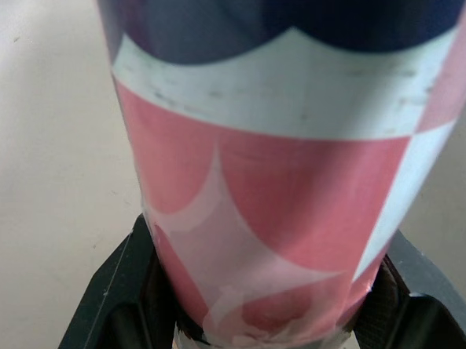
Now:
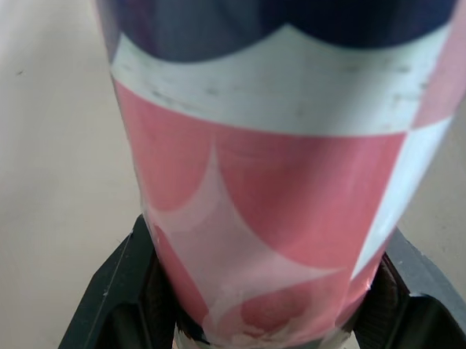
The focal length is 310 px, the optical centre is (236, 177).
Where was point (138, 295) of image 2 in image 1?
on the gripper
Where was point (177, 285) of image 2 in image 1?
on the gripper
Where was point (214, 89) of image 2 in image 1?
moved
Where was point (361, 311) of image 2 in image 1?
on the gripper
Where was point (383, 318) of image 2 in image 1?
on the gripper
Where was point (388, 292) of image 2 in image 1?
on the gripper
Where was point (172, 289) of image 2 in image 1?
on the gripper
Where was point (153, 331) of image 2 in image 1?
on the gripper
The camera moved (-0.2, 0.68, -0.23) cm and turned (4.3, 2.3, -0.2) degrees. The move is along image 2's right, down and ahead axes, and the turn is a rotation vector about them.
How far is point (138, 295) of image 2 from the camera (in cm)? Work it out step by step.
In image 1: it moves with the camera, so can't triangulate
Estimated depth ≈ 5.9 cm
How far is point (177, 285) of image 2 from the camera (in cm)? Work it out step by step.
In image 1: it moves with the camera, so can't triangulate
Estimated depth ≈ 6.4 cm
